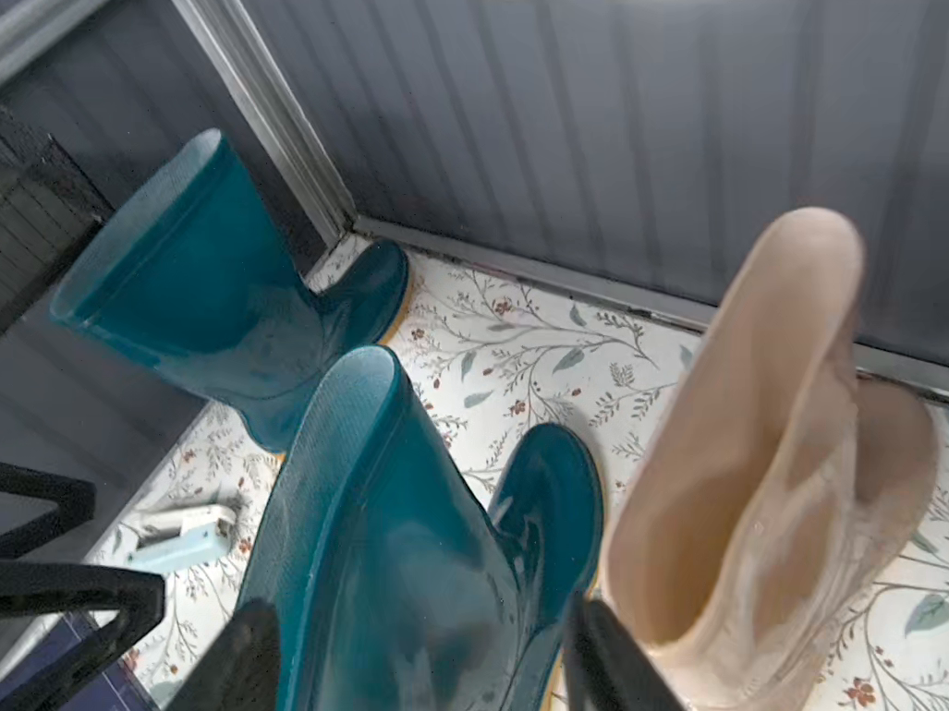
**Seen from the wrist camera, should the robot steer its gripper left or right to approach the beige boot at (780, 493)?**
Right.

**Which side of the dark teal rain boot at (182, 285), right or left in the camera view, faces away from the beige boot at (780, 493)?**
Left.

**To make the dark teal rain boot at (182, 285) as far from the camera as the beige boot at (780, 493), which way would the dark teal rain boot at (182, 285) need to move, toward the camera or away from the camera?**
Toward the camera.

